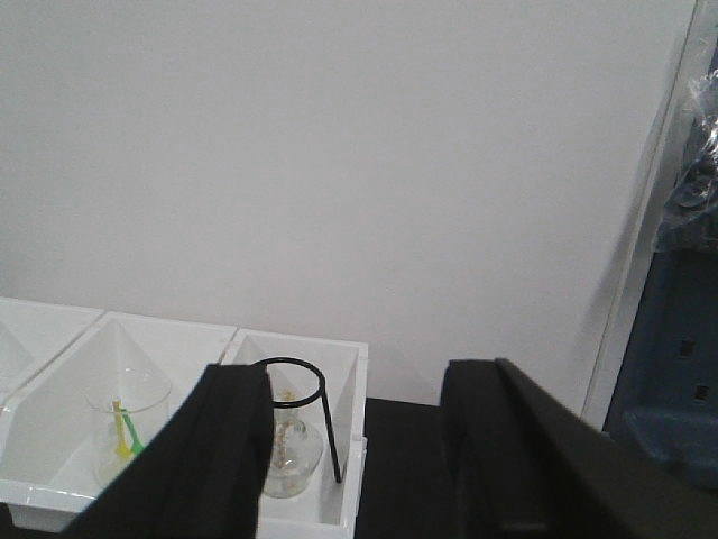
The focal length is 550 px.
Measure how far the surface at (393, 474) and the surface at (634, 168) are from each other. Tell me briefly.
It comes to 43.3 cm.
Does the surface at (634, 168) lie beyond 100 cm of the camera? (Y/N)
N
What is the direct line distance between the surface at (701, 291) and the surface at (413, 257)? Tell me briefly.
32.6 cm or so.
